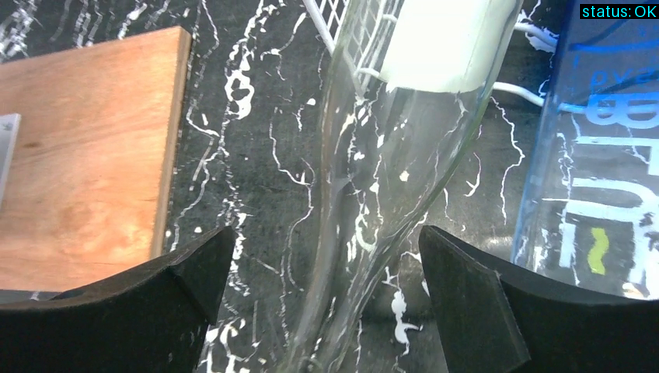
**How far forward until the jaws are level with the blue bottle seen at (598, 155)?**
About 49 mm.

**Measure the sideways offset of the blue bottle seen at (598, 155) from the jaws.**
150 mm right.

